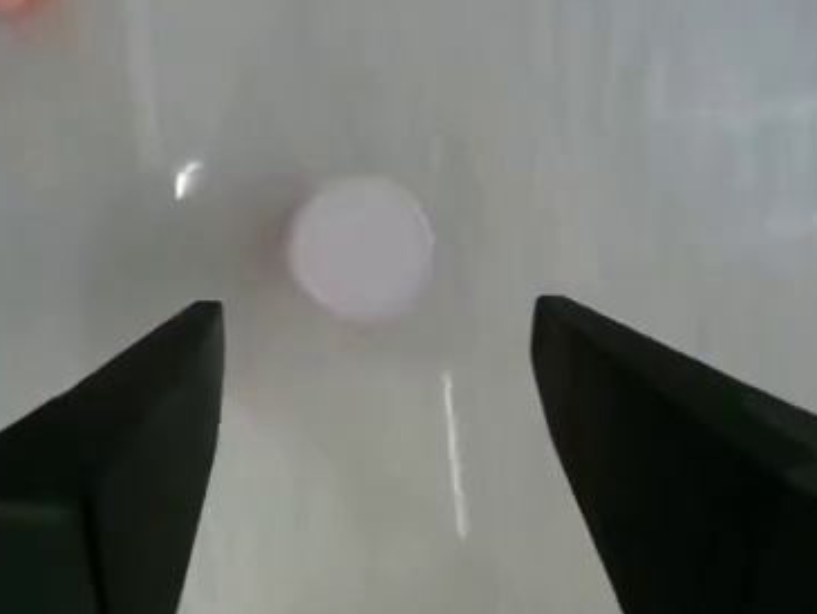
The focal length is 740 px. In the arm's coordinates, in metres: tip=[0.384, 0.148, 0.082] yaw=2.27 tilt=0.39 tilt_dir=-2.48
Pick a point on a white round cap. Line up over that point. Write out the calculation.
White round cap: at (352, 207)
Spot straight below the gripper: (380, 320)
Offset right in the image ~ -0.005 m
Offset up in the image ~ 0.021 m
Image right, in the arm's axes = (cos(yaw), sin(yaw)) = (cos(2.27), sin(2.27)) = (-0.644, 0.765)
Image up, in the arm's axes = (-sin(yaw), cos(yaw)) = (-0.765, -0.644)
Move = offset right * image right + offset up * image up = -0.005 * (-0.644, 0.765) + 0.021 * (-0.765, -0.644) = (-0.013, -0.017) m
New position = tip + move = (0.384, 0.148) + (-0.013, -0.017) = (0.371, 0.131) m
Length of the move = sqrt((-0.013)**2 + (-0.017)**2) = 0.021 m
Lined up to begin with (within 0.02 m)? 0.021 >= 0.02, so no
